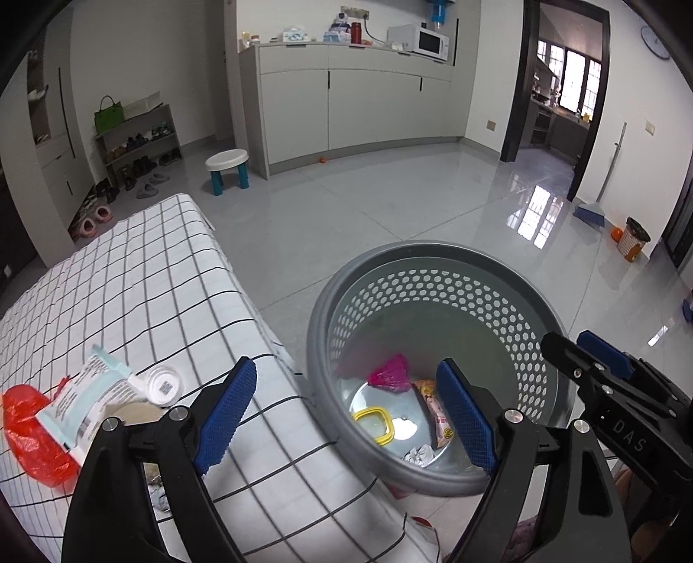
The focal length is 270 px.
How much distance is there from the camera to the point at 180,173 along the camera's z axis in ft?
5.546

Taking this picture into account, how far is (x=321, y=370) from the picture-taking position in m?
0.185

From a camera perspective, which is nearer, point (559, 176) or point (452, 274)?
point (452, 274)

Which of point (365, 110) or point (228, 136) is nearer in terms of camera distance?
point (365, 110)

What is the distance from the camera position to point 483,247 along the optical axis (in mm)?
1059

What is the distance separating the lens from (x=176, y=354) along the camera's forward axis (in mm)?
212

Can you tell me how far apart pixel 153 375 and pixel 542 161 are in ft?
12.773

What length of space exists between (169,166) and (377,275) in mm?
2552

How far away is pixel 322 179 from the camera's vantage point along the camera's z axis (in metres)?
1.448

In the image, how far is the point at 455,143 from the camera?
7.252 feet

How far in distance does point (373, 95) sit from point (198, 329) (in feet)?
5.965

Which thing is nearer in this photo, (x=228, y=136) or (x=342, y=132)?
(x=342, y=132)

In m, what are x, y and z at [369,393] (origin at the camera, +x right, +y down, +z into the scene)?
(0.038, 0.177, 0.429)

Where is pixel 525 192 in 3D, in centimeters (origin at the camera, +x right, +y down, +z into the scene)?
(133.7, -73.2, 156.9)

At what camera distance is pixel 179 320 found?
238 mm

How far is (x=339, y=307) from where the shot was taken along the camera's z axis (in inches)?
9.94

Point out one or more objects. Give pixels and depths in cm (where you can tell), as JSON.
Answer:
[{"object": "table", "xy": [143, 277], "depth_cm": 28.0}, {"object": "wrapper", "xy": [93, 399]}, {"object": "cap", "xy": [163, 384], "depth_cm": 18.8}, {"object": "basket", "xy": [433, 269], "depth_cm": 31.4}]

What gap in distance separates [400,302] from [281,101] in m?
1.389
